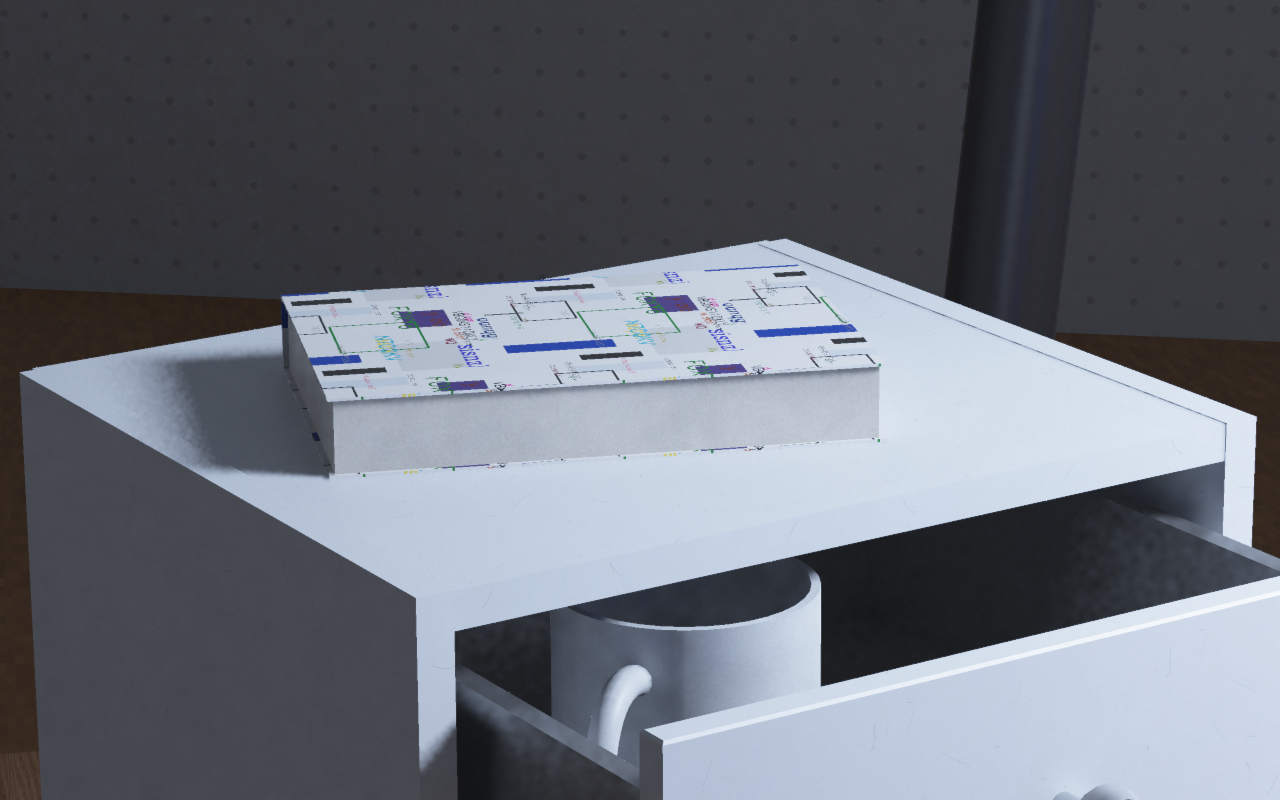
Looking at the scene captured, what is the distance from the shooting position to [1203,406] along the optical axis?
142.3 cm

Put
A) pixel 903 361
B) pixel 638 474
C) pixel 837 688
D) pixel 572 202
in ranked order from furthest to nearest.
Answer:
pixel 572 202 > pixel 903 361 > pixel 638 474 > pixel 837 688

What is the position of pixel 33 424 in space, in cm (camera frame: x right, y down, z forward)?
(-21.0, 0.8, 146.7)

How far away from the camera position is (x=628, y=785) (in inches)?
47.30

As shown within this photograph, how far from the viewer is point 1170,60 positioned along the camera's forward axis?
524.3 cm

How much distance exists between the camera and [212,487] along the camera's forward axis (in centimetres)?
135.2

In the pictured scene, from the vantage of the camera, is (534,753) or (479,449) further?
(479,449)

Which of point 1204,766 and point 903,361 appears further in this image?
point 903,361

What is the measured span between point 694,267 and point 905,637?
0.163 metres

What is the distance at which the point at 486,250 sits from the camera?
5.470 metres

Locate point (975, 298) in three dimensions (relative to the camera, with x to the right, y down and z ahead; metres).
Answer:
(0.163, -0.049, 2.067)

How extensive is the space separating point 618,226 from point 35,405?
3977 mm

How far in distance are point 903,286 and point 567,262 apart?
389.4 cm

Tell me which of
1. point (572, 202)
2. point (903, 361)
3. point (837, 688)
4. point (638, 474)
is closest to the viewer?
point (837, 688)

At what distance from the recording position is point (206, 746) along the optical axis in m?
1.389

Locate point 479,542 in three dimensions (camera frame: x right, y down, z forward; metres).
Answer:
(-0.049, 0.043, 1.296)

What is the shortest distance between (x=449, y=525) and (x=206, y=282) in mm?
4273

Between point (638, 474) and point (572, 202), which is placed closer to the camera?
point (638, 474)

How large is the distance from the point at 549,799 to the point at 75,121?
4.358 meters

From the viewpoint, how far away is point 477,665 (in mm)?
1481

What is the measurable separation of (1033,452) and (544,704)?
0.706 feet

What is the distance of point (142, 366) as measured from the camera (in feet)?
4.846

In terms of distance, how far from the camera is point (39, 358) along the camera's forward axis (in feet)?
17.342
